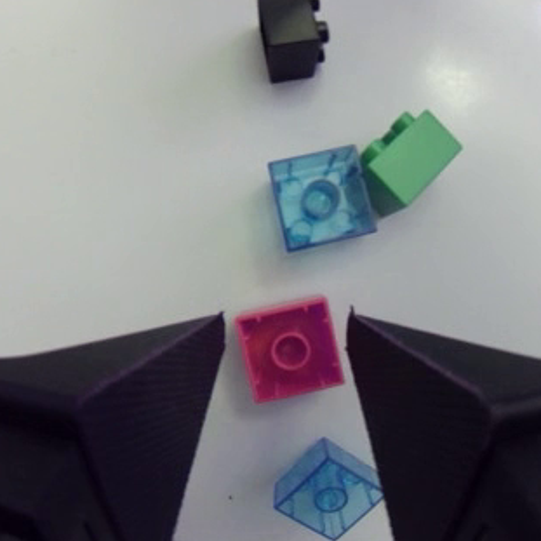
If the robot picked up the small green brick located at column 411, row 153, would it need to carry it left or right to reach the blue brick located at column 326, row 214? Left.
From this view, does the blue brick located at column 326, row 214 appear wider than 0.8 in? Yes.
